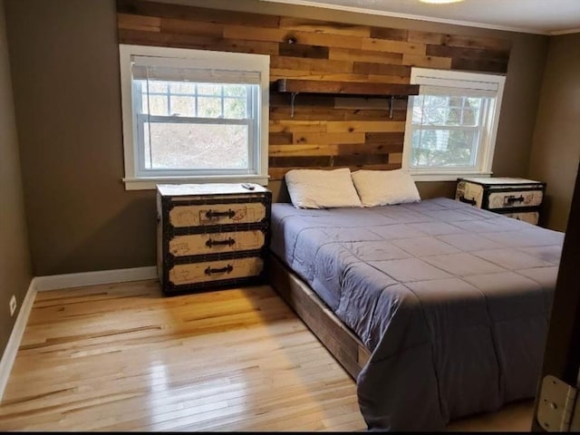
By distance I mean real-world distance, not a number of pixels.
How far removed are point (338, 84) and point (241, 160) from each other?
3.43ft

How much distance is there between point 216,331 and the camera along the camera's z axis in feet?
9.19

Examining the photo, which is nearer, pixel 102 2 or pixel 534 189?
pixel 102 2

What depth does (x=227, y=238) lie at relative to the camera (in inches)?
132

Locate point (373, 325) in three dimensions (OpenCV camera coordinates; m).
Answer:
(0.39, 0.51, 2.05)

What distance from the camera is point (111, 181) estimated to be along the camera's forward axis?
11.1 feet

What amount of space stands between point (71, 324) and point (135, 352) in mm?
607

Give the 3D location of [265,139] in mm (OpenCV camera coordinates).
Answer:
(-213, -670, 3734)

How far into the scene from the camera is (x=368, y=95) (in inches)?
156

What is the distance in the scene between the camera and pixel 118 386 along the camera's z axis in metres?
2.22

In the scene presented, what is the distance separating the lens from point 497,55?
437cm

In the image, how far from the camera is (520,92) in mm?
4578

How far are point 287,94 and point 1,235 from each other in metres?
2.36

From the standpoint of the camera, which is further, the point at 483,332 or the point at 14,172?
the point at 14,172

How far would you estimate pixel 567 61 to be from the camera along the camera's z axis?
4.35m

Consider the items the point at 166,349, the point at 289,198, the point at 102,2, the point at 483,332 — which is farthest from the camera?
the point at 289,198

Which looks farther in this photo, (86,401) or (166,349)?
(166,349)

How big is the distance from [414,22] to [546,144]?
1973mm

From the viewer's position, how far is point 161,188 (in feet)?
10.8

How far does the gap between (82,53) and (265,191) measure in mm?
1647

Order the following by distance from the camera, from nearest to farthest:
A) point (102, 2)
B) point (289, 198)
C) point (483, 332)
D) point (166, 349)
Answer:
1. point (483, 332)
2. point (166, 349)
3. point (102, 2)
4. point (289, 198)

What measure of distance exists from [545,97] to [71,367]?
4.93 m

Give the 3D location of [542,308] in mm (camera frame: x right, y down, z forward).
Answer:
(1193, 430, 2064)
